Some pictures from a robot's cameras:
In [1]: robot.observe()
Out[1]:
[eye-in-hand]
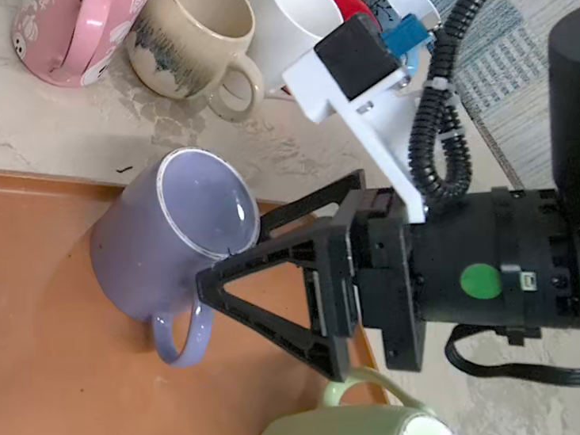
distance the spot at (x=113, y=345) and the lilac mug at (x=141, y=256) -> around 6.4 cm
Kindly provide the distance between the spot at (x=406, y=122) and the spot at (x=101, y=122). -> around 24.4 cm
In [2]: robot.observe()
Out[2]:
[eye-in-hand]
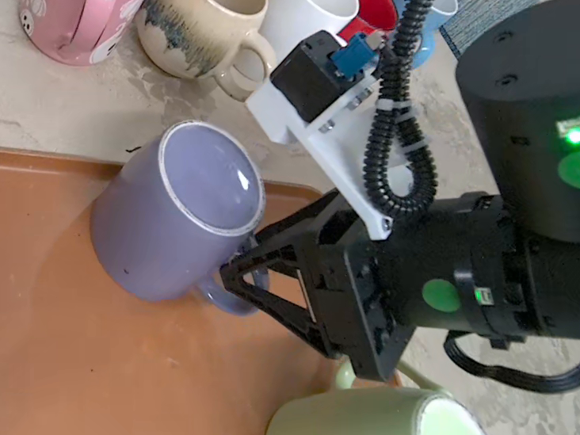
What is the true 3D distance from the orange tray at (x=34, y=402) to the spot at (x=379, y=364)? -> around 17.9 cm
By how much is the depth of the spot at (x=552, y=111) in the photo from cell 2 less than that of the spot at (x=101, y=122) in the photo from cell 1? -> 21.6 cm
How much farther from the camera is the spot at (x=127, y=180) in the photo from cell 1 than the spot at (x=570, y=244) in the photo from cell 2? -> 15.9 cm
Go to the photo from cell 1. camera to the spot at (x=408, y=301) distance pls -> around 26.0 cm
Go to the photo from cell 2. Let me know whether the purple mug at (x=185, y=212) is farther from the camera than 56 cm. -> no
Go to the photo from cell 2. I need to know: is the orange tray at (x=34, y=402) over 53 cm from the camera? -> no
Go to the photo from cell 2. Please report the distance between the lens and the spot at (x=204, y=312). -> around 38.1 cm
